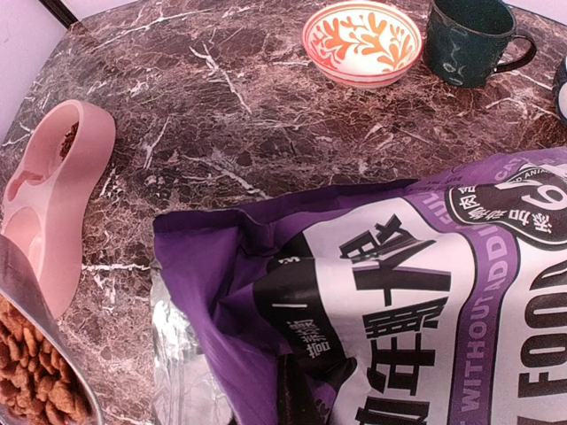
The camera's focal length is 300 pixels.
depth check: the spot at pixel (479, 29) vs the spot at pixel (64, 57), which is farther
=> The spot at pixel (64, 57)
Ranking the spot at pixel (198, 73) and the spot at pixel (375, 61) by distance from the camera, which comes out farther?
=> The spot at pixel (198, 73)
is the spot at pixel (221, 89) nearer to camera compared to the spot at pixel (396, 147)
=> No
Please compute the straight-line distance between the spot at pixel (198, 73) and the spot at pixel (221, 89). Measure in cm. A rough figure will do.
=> 5cm
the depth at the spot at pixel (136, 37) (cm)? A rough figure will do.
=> 42cm
